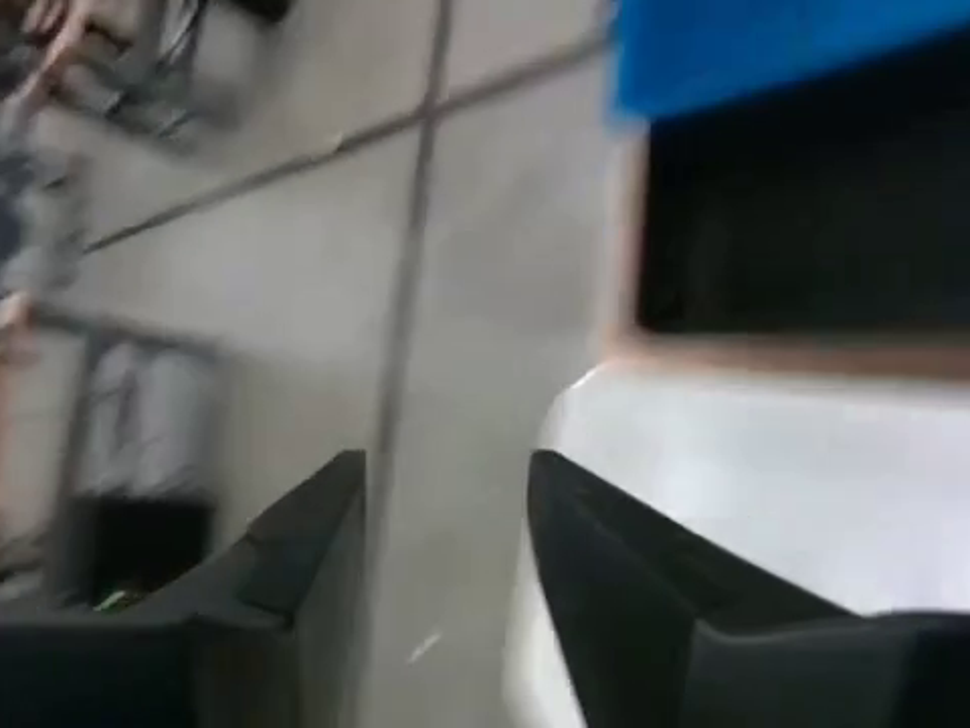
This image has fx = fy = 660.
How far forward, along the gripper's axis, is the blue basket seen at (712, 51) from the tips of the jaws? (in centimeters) 25.5
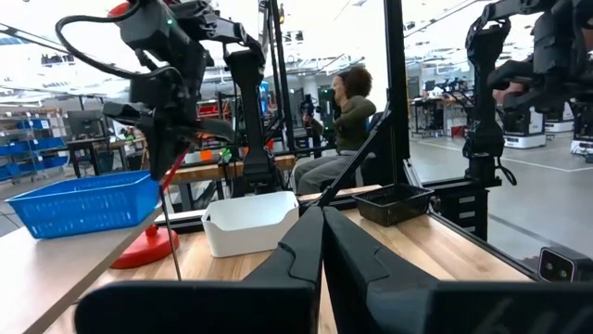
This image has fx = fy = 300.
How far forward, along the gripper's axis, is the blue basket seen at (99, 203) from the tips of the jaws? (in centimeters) 24.8
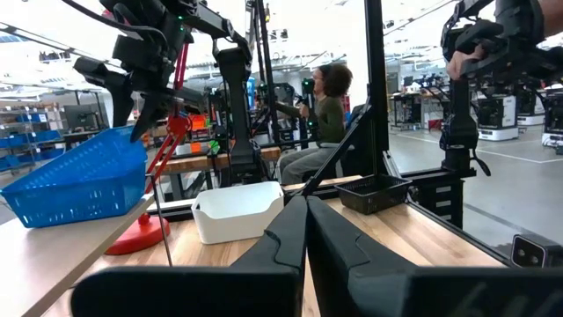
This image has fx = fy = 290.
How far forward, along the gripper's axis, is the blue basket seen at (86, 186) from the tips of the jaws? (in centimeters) 24.6
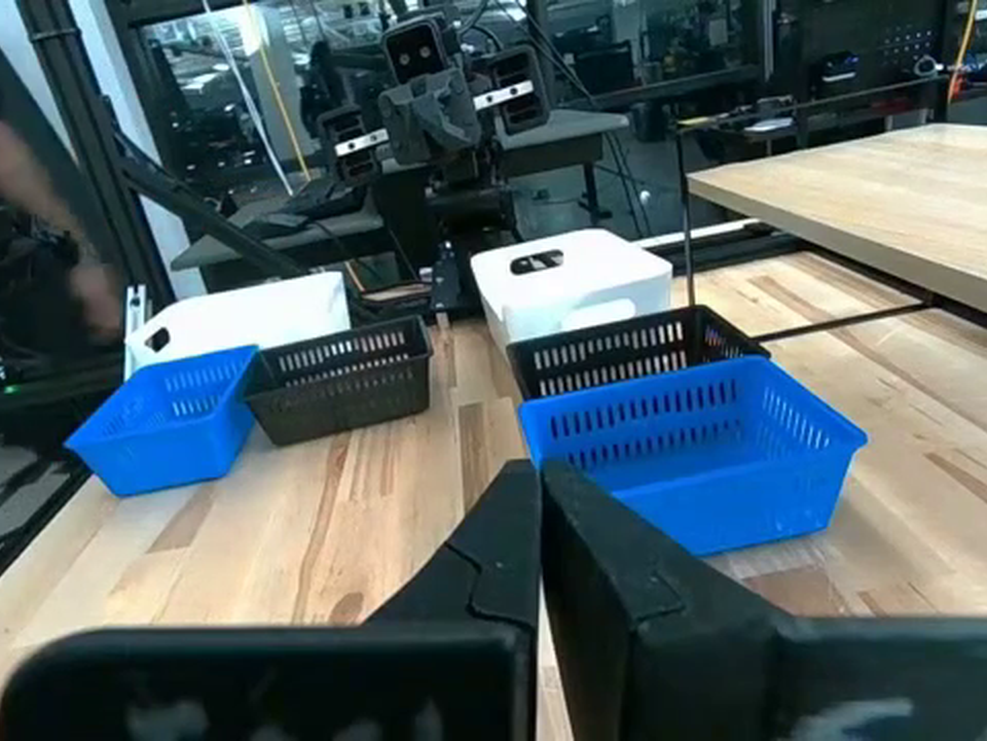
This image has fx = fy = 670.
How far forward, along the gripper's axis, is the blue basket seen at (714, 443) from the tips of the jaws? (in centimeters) 28.3
